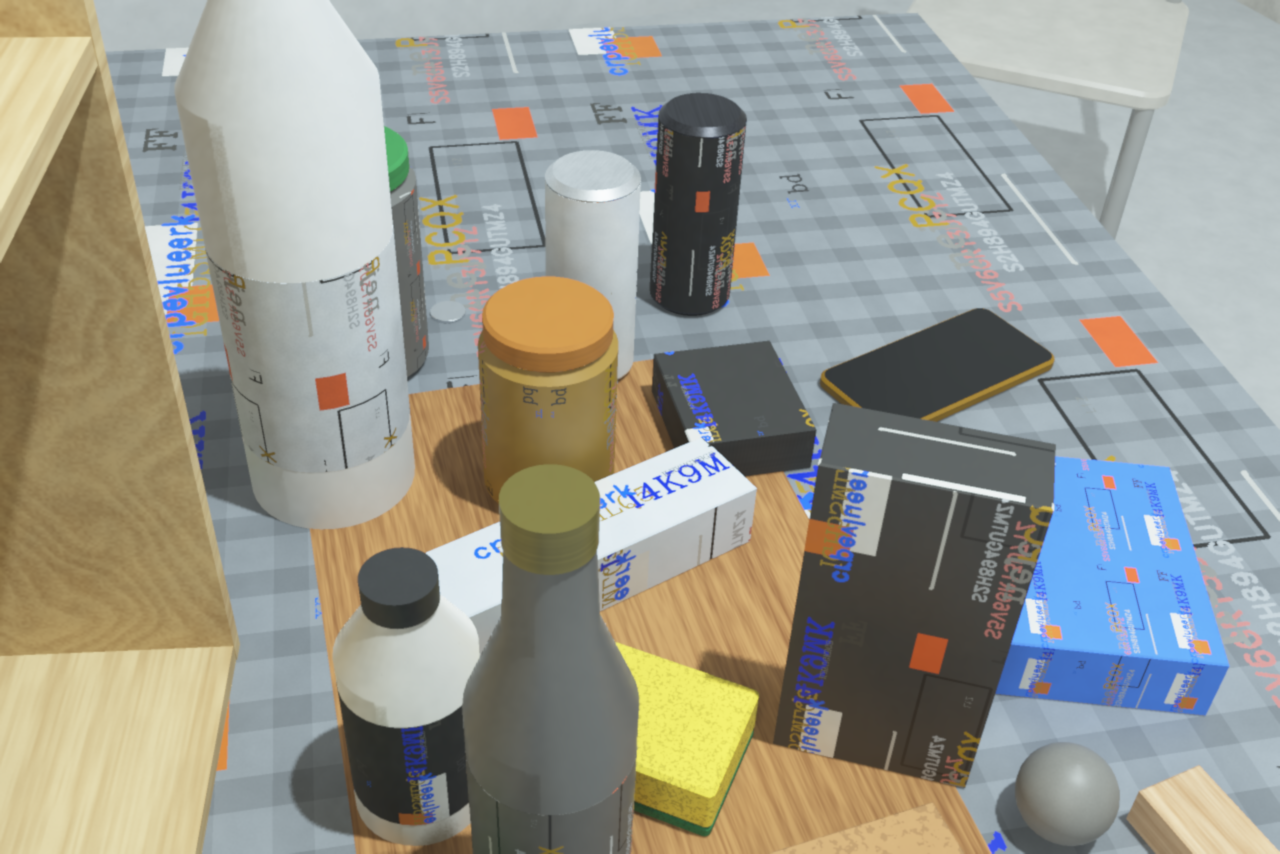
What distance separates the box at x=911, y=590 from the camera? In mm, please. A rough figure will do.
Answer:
536
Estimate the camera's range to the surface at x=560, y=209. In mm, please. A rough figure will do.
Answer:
739
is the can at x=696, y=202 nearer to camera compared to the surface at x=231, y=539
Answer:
Nope
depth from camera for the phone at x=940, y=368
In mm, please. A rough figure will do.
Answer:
829
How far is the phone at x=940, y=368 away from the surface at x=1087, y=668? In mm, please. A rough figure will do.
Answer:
251
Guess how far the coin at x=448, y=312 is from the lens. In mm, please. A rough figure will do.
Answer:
865
